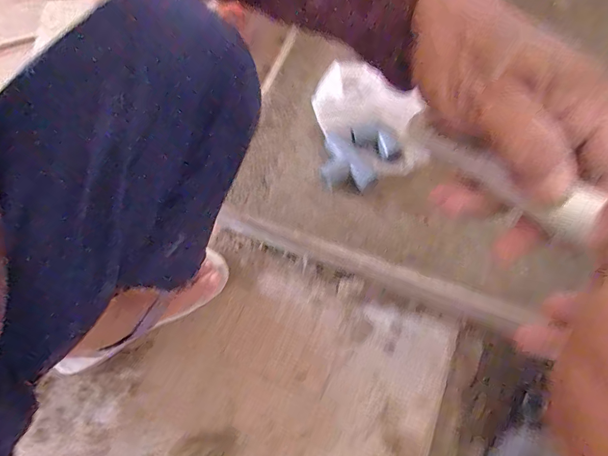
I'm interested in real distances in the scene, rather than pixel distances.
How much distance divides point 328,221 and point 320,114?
0.14 meters

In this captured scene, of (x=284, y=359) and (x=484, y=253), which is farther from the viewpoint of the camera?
(x=284, y=359)

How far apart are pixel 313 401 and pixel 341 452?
0.226ft

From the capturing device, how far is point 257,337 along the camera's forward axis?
51.3 centimetres

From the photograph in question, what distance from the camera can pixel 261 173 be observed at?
484mm

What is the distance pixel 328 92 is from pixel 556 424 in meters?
0.52

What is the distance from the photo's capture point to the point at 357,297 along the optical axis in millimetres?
506

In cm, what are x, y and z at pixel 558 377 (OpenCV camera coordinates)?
(32.5, 19.1, 45.1)

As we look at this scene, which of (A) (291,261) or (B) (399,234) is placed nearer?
(B) (399,234)

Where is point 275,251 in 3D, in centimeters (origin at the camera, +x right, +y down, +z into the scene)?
(-4.1, 3.4, 53.6)

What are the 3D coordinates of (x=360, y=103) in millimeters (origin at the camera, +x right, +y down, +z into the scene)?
(72, -159, 455)

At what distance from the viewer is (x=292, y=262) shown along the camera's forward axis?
530mm

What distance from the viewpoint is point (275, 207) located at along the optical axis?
1.557 feet

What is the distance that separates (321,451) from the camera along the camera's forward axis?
18.36 inches

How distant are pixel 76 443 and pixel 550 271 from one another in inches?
24.62

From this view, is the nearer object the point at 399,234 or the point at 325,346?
the point at 399,234

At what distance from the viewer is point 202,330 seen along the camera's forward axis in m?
0.51

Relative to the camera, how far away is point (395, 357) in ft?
1.60

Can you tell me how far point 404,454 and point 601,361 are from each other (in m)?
0.27

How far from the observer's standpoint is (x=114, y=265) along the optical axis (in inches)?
15.24

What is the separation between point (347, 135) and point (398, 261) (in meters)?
0.18
